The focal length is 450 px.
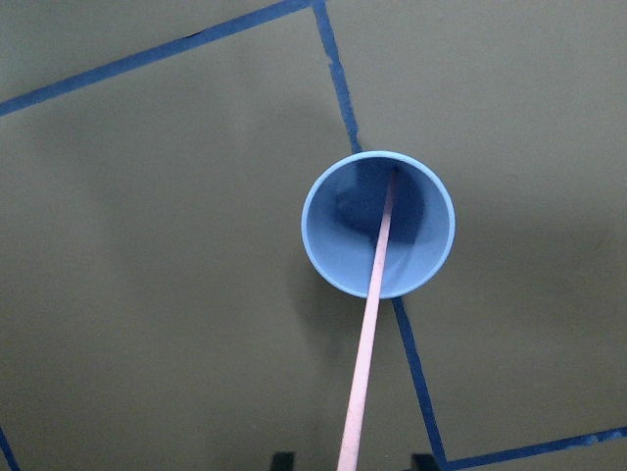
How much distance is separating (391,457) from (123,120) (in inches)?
14.14

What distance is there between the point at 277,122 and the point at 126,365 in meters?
0.25

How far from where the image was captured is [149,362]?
15.65 inches

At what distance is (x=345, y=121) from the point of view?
0.34 metres

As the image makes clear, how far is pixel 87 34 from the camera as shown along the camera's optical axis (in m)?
0.34

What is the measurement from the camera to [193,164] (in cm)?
35.8

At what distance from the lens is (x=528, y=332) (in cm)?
36.1

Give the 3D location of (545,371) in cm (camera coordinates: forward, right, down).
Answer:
(36.6, 18.6, 11.1)

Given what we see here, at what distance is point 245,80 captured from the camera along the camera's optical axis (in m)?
0.34

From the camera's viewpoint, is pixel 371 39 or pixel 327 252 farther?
pixel 371 39

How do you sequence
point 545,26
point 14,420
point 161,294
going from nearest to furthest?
point 545,26
point 161,294
point 14,420

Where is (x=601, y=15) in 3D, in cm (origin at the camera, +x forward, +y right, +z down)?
(31.1, 19.8, -15.1)

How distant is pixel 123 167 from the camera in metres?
0.36

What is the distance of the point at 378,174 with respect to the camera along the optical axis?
331 millimetres

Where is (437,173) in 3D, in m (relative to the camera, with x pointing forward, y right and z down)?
(0.343, 0.093, -0.046)

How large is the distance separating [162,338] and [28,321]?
12.2 centimetres

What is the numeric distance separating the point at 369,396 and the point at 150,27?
1.121 ft

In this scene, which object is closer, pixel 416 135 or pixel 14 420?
pixel 416 135

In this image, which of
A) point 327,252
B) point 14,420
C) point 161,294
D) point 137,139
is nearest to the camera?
point 327,252

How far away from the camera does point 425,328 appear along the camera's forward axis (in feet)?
1.21

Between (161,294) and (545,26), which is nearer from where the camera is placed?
(545,26)

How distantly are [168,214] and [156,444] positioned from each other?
8.43 inches

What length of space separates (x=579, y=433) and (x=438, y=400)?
119mm
